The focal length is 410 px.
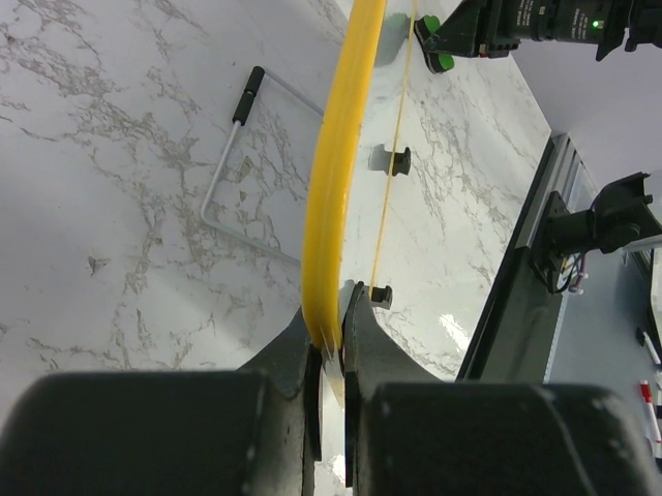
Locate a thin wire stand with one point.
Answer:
(245, 98)

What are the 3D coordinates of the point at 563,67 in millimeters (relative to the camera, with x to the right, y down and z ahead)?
(429, -345, 760)

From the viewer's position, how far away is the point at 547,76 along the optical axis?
782mm

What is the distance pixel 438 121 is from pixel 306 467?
0.509 metres

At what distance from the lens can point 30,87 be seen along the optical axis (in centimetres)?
23.4

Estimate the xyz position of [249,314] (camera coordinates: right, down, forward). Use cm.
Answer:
(-6.3, 4.7, 29.1)

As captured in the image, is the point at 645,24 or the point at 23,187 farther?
the point at 645,24

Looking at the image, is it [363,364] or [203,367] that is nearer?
[363,364]

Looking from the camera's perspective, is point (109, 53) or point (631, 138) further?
point (631, 138)

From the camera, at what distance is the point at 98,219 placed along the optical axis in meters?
0.242

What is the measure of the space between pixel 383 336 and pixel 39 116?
249 mm

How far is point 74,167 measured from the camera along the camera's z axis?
0.239 m

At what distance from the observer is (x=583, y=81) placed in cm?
75.9

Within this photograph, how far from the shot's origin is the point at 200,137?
296 mm

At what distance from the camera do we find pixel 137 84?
27.4 centimetres

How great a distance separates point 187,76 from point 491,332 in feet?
1.374

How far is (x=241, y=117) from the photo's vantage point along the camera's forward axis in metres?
0.317

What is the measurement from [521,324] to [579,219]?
0.197 meters
